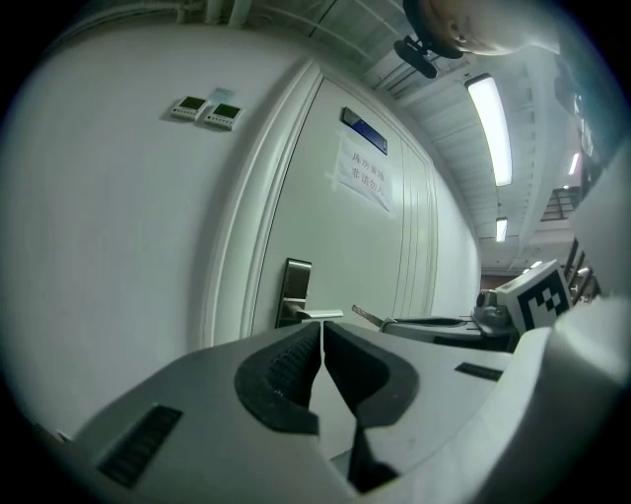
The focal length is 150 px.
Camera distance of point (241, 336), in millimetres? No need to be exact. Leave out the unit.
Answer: 305
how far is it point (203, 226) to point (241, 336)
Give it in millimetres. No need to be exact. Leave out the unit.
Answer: 269
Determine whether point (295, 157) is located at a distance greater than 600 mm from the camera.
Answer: No.
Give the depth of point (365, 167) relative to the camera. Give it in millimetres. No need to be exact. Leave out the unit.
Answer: 536
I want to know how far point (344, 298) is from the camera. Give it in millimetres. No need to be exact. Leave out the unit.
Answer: 462
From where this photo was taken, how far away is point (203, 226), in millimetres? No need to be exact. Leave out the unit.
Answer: 281
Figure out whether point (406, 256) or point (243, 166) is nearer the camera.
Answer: point (243, 166)
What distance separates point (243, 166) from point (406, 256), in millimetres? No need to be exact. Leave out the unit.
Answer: 734
